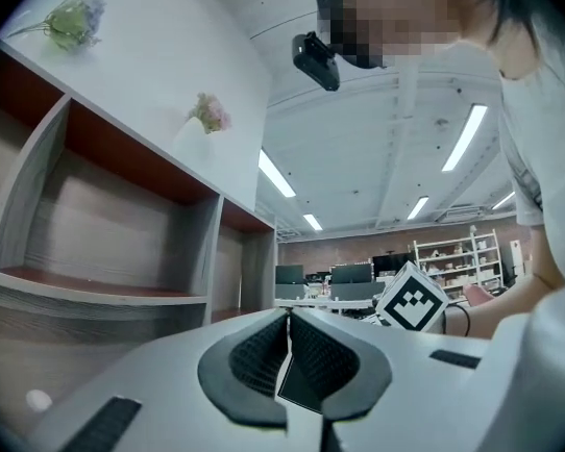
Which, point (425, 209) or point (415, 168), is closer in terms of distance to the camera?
point (415, 168)

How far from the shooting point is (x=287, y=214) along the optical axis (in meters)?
4.199

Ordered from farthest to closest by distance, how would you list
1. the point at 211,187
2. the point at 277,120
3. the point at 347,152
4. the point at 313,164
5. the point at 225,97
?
1. the point at 313,164
2. the point at 347,152
3. the point at 277,120
4. the point at 225,97
5. the point at 211,187

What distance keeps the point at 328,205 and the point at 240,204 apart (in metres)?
3.585

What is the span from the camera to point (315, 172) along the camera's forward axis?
2624 mm

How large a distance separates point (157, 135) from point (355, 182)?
3124 millimetres

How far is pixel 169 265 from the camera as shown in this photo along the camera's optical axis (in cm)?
30.7

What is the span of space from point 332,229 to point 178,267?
4770 mm

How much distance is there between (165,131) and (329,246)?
16.085 ft

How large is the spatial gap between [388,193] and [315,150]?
1798 millimetres

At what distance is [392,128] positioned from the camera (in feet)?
5.350

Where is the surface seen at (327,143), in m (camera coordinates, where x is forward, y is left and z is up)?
(2.026, -0.626, 1.173)

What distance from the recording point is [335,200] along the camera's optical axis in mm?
3493

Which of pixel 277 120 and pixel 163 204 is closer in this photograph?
pixel 163 204

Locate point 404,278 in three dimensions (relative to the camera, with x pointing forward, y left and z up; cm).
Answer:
(14.3, -13.9, -5.8)

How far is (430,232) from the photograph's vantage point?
3562mm

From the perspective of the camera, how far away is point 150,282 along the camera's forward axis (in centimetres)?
25.9

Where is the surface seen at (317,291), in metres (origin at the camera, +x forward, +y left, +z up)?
(2.345, -0.557, -1.044)

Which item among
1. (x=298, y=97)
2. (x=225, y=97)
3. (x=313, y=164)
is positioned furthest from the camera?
(x=313, y=164)

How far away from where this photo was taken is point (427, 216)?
3660 mm

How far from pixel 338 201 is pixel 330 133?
6.216 ft

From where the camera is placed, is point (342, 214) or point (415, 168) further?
point (342, 214)

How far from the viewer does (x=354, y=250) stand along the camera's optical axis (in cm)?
442.8
